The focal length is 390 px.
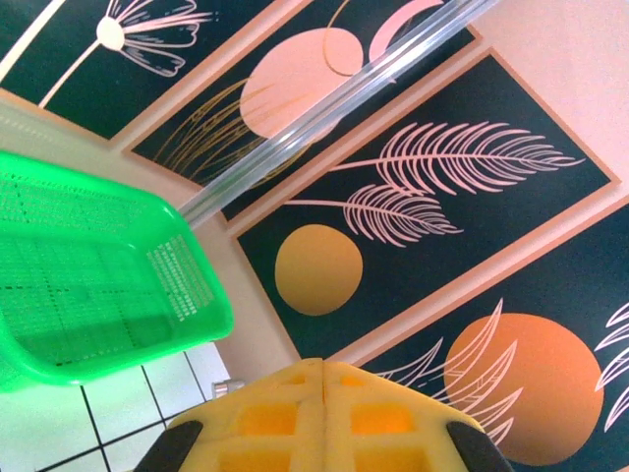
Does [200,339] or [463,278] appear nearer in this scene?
[200,339]

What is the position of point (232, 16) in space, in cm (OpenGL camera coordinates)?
(-10.8, 29.9, -51.9)

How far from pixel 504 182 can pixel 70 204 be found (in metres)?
0.676

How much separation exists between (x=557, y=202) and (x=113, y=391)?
2.346 ft

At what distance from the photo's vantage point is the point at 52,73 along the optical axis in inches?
18.18

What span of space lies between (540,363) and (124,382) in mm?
616

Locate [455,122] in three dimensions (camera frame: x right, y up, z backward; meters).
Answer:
(0.263, 0.213, -0.714)

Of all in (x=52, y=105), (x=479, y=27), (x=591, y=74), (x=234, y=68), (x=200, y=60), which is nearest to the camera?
(x=52, y=105)

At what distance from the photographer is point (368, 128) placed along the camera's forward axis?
769 millimetres

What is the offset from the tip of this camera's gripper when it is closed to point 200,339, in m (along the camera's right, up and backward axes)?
(-0.152, -0.102, -0.428)

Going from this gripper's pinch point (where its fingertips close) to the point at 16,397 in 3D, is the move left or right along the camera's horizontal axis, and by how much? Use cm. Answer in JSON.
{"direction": "left", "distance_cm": 29.0}

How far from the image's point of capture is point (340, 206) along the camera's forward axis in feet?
2.508

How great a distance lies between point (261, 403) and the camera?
0.233 ft

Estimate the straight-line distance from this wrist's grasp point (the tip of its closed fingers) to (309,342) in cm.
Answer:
66.9

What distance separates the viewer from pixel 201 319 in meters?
0.631

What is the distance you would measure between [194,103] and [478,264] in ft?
1.776

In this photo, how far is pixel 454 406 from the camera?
64.4 centimetres

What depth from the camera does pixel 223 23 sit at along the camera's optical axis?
52.1 cm

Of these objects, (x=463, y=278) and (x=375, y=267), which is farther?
(x=375, y=267)

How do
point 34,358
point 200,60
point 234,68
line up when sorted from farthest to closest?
1. point 234,68
2. point 200,60
3. point 34,358

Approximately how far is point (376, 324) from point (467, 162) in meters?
0.333

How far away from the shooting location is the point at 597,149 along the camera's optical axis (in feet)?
2.062

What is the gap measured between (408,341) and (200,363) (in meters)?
0.359

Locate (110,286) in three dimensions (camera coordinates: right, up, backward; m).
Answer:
(-0.297, -0.071, -0.568)

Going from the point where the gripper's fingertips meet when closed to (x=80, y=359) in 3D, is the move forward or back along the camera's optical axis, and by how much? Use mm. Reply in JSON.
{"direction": "forward", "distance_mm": 364}

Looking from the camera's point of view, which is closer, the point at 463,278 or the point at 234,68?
the point at 234,68

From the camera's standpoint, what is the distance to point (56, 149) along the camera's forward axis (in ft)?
1.795
